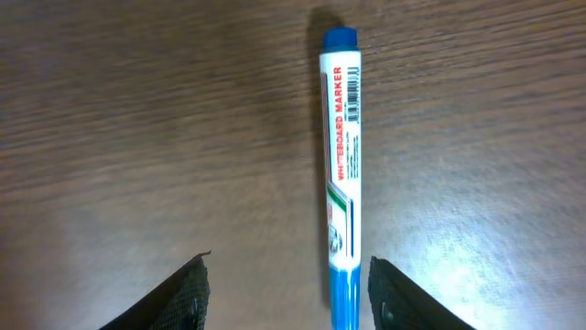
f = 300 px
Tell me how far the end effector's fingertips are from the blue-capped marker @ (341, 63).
7.4 centimetres
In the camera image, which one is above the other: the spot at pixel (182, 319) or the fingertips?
the fingertips
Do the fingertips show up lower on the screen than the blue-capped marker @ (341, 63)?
yes
